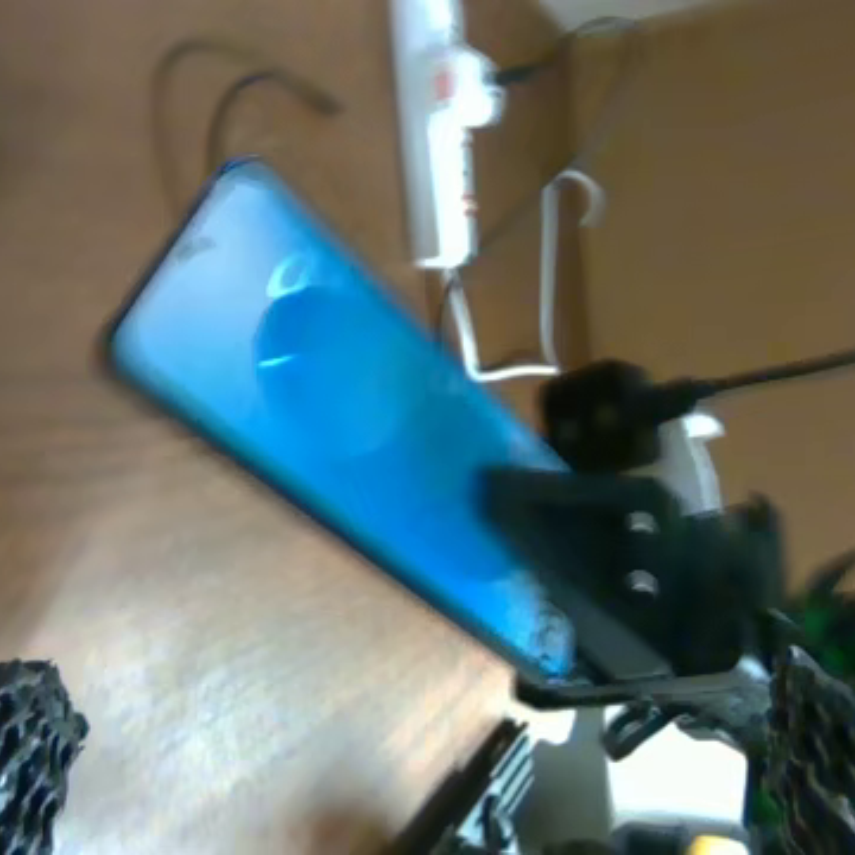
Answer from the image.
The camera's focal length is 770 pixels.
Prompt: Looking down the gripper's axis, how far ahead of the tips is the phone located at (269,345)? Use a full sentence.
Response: Along where the gripper points, the separation between its tips and the phone located at (269,345) is 10 cm.

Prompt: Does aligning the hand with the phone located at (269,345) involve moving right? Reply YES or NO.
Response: NO.

